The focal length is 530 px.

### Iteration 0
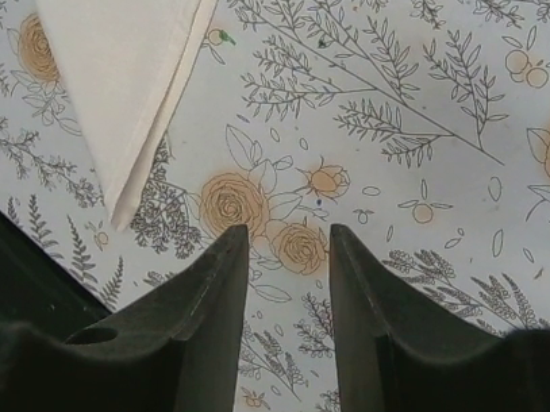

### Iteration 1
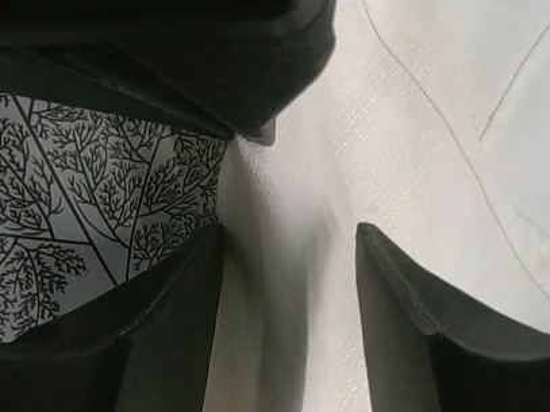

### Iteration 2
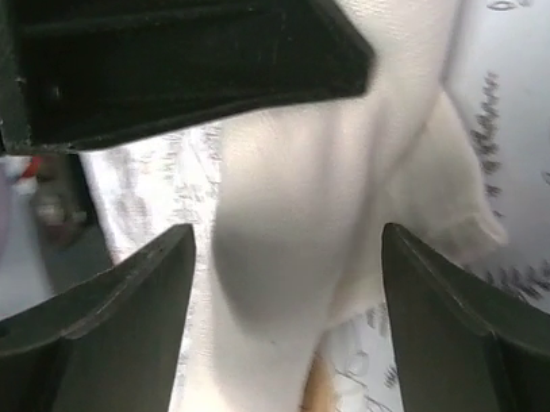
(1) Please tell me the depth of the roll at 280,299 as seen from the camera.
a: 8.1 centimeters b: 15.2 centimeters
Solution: b
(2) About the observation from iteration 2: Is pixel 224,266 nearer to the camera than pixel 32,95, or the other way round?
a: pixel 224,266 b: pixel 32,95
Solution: b
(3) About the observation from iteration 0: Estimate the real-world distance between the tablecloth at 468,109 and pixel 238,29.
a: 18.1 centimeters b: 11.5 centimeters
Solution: b
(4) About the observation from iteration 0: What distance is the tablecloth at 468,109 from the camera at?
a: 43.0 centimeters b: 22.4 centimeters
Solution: b
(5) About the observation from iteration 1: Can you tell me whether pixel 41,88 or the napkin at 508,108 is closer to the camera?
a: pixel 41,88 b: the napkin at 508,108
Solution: a
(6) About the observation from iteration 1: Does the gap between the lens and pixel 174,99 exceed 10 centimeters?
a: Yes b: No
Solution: b
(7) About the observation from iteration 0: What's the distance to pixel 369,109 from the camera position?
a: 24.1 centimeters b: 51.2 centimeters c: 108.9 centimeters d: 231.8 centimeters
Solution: a
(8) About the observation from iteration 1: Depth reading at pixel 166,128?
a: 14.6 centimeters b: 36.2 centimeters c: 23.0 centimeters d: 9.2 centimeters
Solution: a
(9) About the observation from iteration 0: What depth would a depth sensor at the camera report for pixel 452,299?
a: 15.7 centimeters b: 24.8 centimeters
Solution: b
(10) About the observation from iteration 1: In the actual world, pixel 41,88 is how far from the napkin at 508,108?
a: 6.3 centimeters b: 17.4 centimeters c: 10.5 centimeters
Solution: b
